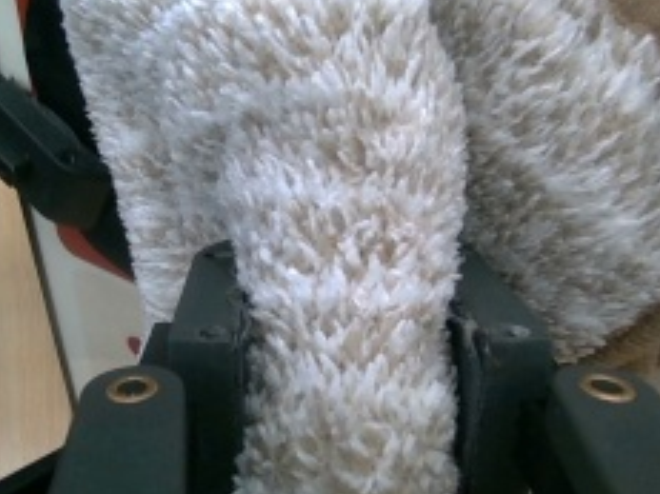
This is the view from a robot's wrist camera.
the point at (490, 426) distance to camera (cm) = 8
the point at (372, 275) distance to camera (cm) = 8
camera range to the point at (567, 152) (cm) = 9
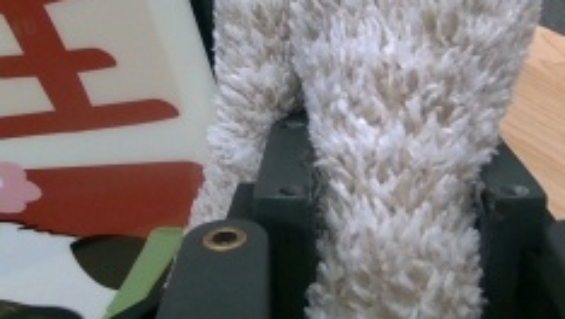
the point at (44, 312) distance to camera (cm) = 7
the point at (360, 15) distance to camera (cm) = 8
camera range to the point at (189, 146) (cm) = 10
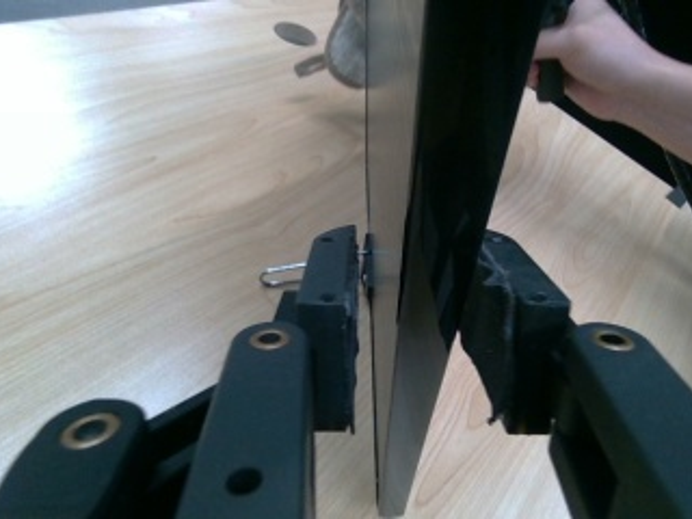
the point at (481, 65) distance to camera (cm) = 6
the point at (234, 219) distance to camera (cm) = 33
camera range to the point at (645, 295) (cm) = 41
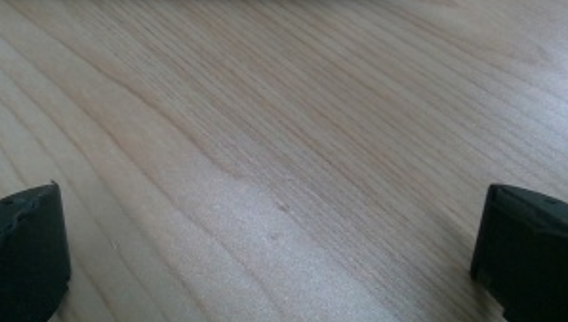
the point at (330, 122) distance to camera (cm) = 12
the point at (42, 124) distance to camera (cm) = 11
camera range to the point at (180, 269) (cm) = 9
